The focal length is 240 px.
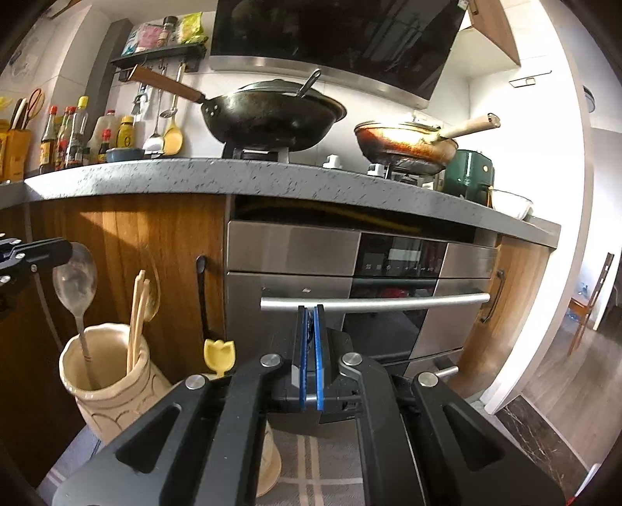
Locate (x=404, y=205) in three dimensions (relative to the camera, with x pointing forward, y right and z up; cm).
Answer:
(33.1, 14.2, 7.3)

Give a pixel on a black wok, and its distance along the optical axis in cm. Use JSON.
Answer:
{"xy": [272, 116], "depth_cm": 42.6}

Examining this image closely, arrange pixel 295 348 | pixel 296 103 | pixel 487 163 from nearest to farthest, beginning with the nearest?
pixel 295 348
pixel 296 103
pixel 487 163

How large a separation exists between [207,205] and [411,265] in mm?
350

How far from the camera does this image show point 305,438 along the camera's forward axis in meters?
0.219

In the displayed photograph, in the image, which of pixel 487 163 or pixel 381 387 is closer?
pixel 381 387

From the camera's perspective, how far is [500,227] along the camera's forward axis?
0.392m

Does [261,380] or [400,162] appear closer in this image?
[261,380]

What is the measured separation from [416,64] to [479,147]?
51.7 cm

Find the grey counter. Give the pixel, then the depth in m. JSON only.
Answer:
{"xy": [233, 177], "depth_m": 0.275}

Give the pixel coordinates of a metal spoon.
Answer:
(76, 280)

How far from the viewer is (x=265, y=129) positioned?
0.452 m

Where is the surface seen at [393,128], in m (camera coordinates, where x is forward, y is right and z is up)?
(0.514, 0.212, 0.317)

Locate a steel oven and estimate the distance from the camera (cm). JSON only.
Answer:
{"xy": [349, 280], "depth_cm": 38.5}

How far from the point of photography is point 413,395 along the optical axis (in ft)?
0.205

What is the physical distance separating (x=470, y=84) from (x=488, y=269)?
1097mm

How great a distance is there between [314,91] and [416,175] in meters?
0.365

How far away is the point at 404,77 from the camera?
2.254ft

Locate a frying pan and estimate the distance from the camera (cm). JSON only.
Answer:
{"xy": [404, 146], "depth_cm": 51.9}

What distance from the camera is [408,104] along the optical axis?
0.811 metres

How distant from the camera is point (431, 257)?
15.97 inches

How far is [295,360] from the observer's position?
0.263 feet
